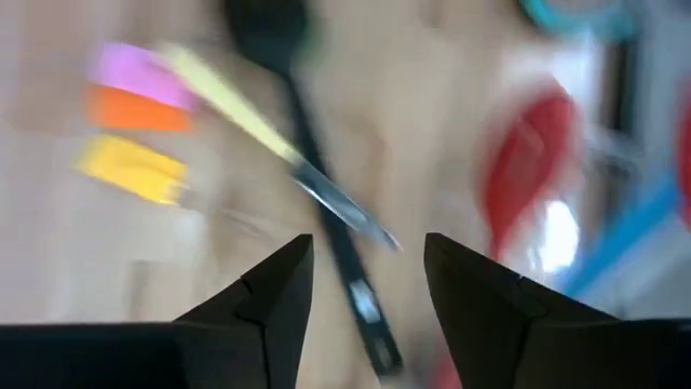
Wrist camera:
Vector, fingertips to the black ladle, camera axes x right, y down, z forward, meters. -0.067, -0.144, 0.145
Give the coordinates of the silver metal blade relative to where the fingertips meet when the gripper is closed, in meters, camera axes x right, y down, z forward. -0.030, -0.024, 0.163
